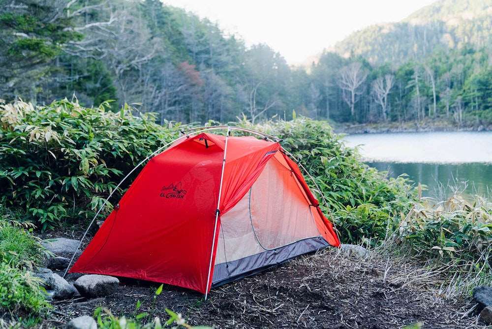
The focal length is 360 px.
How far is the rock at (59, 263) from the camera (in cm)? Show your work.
Edge pixels: (46, 263), (69, 263)
True span ≈ 22.3 cm
Apparent span = 69 - 46 = 23 px
Depth = focal length * true span / apparent span = 360 * 22.3 / 23 = 349.0 cm
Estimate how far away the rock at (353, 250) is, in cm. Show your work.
Edge pixels: (340, 246), (368, 253)
True span ≈ 32.9 cm
Apparent span = sqrt((368 - 340)^2 + (253 - 246)^2) = 29 px
Depth = focal length * true span / apparent span = 360 * 32.9 / 29 = 408.4 cm
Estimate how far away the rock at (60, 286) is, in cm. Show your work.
Edge pixels: (48, 276), (72, 296)
True span ≈ 23.9 cm
Apparent span = sqrt((72 - 48)^2 + (296 - 276)^2) = 31 px
Depth = focal length * true span / apparent span = 360 * 23.9 / 31 = 277.5 cm
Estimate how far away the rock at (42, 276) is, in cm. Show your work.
Edge pixels: (45, 267), (45, 288)
True span ≈ 17.3 cm
Apparent span = 288 - 267 = 21 px
Depth = focal length * true span / apparent span = 360 * 17.3 / 21 = 296.6 cm
